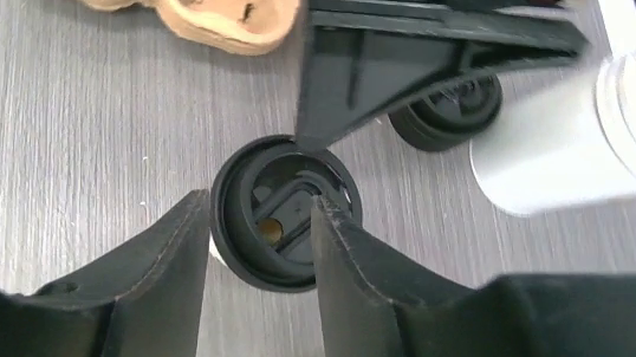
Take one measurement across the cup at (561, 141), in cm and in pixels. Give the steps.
True span ~ 10.0 cm
Edges: (552, 86), (573, 205)
Span in the image = sqrt((573 - 552)**2 + (205 - 86)**2) = 121 px
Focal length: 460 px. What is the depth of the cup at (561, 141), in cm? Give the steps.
Depth = focal length * true span / span in the image = 460 * 10.0 / 121 = 38.0 cm
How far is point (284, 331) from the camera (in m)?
0.349
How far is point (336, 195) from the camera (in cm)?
25.7
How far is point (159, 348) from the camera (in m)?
0.082
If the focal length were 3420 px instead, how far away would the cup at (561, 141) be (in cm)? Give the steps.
Depth = focal length * true span / span in the image = 3420 * 10.0 / 121 = 282.6 cm
